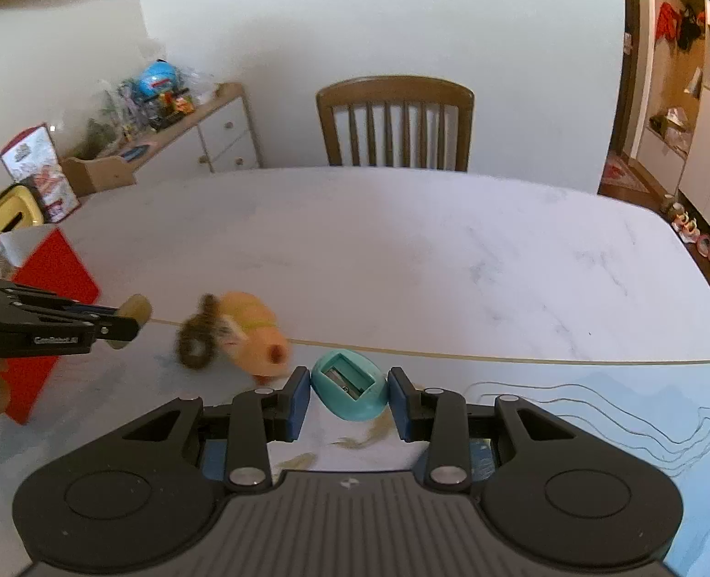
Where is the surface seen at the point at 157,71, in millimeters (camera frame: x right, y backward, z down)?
(-656, -836, -730)

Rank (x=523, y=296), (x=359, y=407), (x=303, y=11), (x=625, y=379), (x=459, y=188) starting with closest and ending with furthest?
(x=359, y=407)
(x=625, y=379)
(x=523, y=296)
(x=459, y=188)
(x=303, y=11)

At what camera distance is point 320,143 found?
1.114 meters

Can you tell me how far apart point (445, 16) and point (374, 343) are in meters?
0.980

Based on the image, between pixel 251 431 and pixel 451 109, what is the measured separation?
1.000 metres

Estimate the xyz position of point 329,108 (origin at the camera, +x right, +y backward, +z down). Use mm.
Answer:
(-71, -891, -518)

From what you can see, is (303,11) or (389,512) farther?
(303,11)

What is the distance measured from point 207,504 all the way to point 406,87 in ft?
3.241

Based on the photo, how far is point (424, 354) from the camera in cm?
25.2

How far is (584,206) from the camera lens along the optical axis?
0.370 m

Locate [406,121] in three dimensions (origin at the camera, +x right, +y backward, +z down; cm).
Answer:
(15.2, -91.6, -49.0)

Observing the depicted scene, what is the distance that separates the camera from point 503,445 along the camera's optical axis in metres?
0.071

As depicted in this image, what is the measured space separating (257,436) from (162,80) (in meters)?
1.217

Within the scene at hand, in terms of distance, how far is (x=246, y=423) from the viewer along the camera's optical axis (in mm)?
74

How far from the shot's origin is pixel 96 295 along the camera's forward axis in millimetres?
340

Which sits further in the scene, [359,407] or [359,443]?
[359,443]

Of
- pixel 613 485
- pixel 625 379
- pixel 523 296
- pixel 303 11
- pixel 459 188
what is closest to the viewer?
pixel 613 485

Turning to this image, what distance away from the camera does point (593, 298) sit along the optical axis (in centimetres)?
26.8

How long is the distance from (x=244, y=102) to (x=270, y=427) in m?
1.204

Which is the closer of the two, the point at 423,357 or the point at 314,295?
the point at 423,357

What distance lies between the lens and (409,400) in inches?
3.94

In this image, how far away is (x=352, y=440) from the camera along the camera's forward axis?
0.211 m

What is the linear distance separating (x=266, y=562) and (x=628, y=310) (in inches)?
13.84
